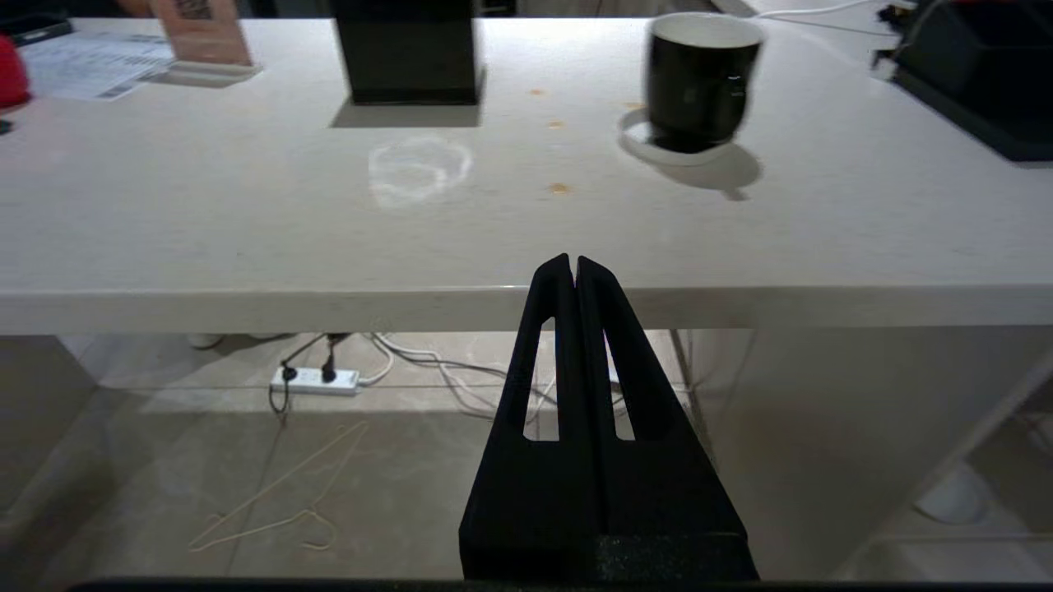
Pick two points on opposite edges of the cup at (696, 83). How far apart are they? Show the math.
Physical size ≈ 8.0 cm
Edges: (645, 78), (748, 88)
Size in the image = sqrt((748 - 645)^2 + (88 - 78)^2) = 103 px
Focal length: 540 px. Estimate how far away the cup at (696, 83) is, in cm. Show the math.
Depth = focal length * physical size / size in the image = 540 * 8.0 / 103 = 41.9 cm
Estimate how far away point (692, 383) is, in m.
1.218
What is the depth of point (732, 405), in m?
0.986
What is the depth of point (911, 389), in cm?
52.1
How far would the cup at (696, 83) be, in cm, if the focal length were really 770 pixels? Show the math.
Depth = focal length * physical size / size in the image = 770 * 8.0 / 103 = 59.8 cm
